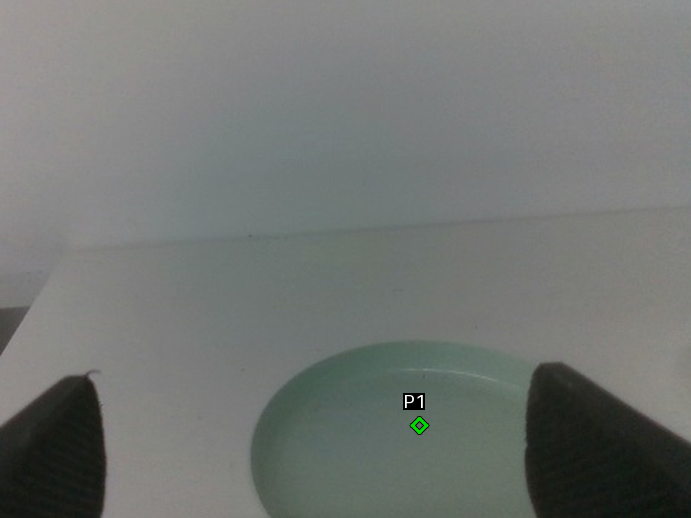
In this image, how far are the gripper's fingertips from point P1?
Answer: Approximately 30.0 cm
